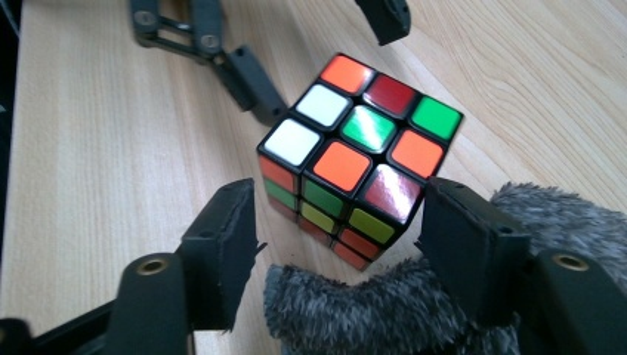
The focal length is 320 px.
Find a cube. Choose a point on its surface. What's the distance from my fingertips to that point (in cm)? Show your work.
Where the fingertips would meet: at (338, 196), depth: about 11.2 cm
Cube: at (351, 151), depth: about 9.1 cm
Forward = object depth - fingertip depth = 9.1 - 11.2 = -2.1 cm
Right of the fingertips: about 0.2 cm
Down from the fingertips: about -1.4 cm
Distance = sqrt(forward^2 + right^2 + down^2) = sqrt((-2.1)^2 + 0.2^2 + (-1.4)^2) = 2.5 cm
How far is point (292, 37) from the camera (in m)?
0.212
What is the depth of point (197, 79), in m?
0.193
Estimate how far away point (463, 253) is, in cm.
7.6
